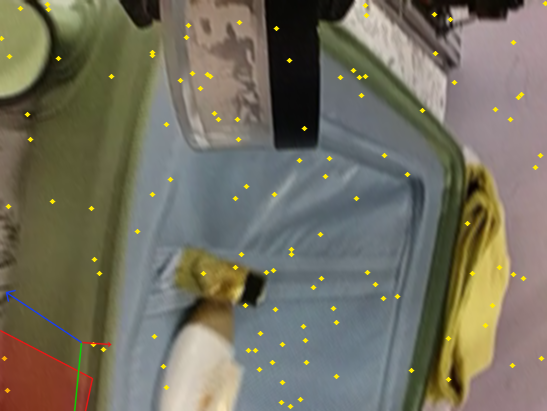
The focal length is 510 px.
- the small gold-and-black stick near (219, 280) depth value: 280mm
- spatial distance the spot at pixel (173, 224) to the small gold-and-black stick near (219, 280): 45mm
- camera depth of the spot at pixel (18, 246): 230mm
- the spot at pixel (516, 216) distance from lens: 800mm
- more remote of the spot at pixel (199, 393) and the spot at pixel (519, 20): the spot at pixel (519, 20)
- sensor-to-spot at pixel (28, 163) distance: 235mm
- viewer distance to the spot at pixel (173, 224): 258mm
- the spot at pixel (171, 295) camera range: 269mm
